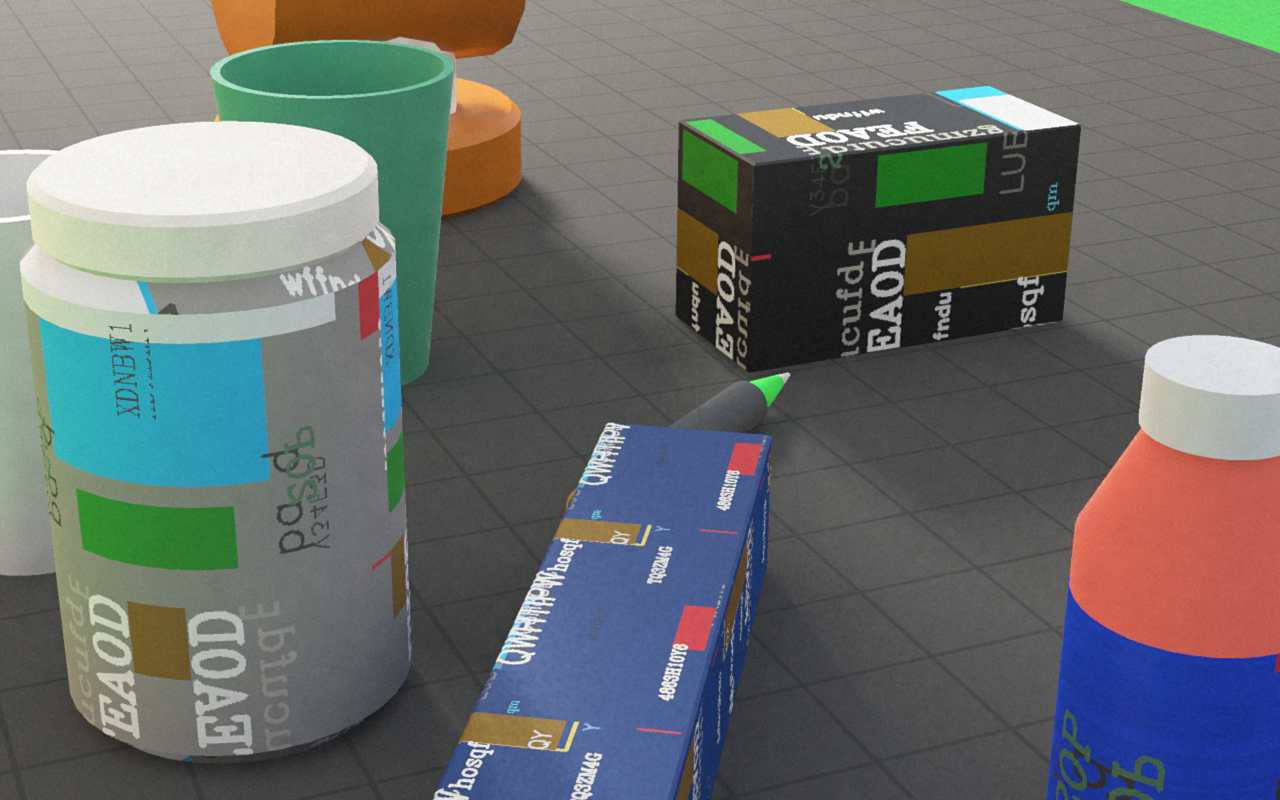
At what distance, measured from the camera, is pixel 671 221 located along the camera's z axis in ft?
2.788

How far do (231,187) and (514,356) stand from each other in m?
0.276

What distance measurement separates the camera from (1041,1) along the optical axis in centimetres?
125.9

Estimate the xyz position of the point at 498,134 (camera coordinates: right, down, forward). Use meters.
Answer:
(-0.060, -0.112, 0.855)

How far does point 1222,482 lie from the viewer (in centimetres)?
37.6

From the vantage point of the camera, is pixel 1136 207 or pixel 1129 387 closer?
pixel 1129 387

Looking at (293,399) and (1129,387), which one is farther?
(1129,387)

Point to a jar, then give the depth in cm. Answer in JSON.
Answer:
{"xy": [221, 435], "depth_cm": 43.5}

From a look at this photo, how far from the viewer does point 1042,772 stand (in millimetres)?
473

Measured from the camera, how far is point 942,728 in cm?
49.0

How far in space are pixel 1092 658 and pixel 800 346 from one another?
0.315m

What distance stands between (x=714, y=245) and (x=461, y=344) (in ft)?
0.316

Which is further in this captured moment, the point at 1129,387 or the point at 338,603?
the point at 1129,387

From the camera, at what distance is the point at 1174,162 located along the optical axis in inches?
36.87

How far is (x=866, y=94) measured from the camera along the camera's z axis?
1046 mm

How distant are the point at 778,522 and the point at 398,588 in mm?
145

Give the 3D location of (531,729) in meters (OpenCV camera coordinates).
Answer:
(-0.022, 0.067, 0.412)

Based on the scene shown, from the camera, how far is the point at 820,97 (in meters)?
1.040
